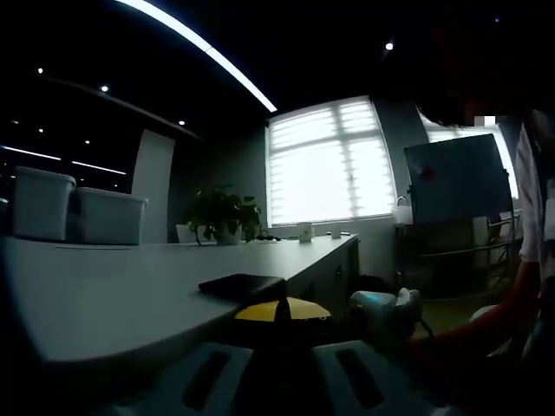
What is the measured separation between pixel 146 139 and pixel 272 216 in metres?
2.594

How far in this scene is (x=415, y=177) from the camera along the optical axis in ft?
3.508

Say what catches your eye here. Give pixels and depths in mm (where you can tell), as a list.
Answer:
- potted plant (221, 214): 873 mm
- stand (455, 178)
- desk (104, 295)

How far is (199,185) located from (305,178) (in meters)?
2.177

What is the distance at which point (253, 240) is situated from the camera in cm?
96.5

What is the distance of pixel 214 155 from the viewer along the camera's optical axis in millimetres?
3299

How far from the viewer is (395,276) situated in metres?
1.612

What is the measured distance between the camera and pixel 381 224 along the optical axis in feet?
6.176

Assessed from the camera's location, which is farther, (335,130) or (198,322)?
(335,130)

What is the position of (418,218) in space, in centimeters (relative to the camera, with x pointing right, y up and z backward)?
(97.4, -5.5, -105.8)

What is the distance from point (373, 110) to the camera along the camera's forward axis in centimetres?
213.2

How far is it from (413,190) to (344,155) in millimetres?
1323

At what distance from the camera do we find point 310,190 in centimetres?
242.9

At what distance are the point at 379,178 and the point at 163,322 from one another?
7.749ft

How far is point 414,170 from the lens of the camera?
107.6cm

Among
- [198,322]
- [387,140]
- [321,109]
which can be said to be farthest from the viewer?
[321,109]

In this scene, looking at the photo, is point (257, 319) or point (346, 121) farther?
point (346, 121)

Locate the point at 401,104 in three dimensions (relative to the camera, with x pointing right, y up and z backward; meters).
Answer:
(1.735, 1.559, -1.917)
